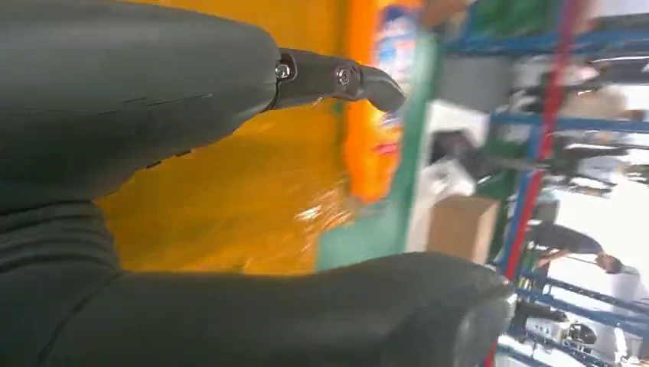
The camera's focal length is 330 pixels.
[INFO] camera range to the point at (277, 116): 0.34 m
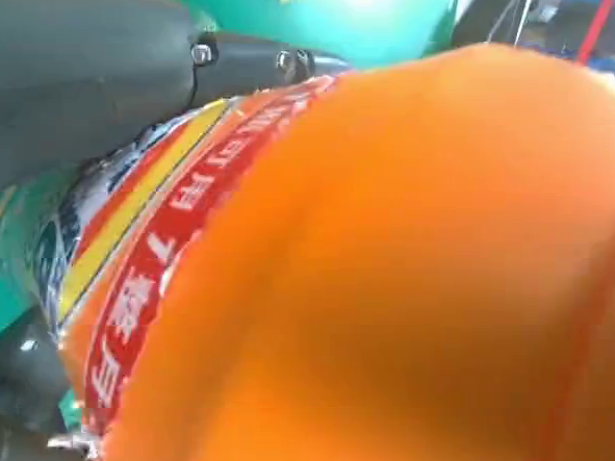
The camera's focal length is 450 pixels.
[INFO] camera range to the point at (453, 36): 0.74 m
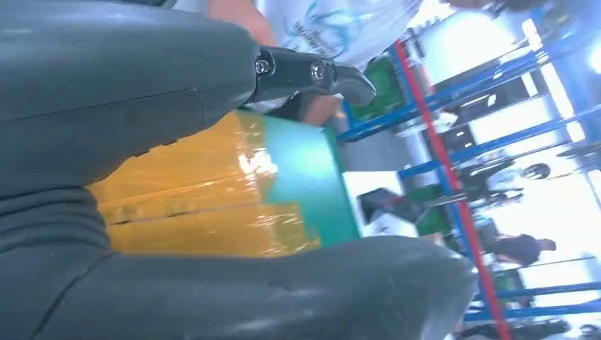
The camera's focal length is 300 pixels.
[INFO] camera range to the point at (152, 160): 0.31 m
